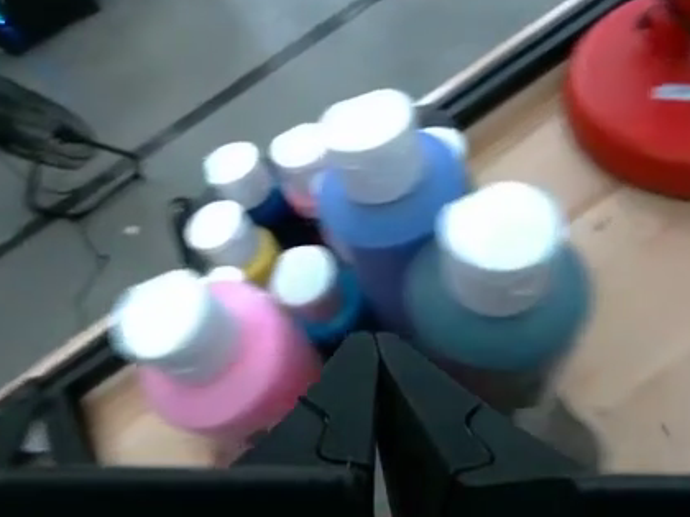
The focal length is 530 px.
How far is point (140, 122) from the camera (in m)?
1.745
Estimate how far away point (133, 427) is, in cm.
30.6
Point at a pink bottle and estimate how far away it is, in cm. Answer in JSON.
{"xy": [227, 358], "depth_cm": 15.4}
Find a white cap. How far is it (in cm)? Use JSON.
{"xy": [501, 227], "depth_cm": 11.4}
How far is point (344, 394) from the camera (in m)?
0.077
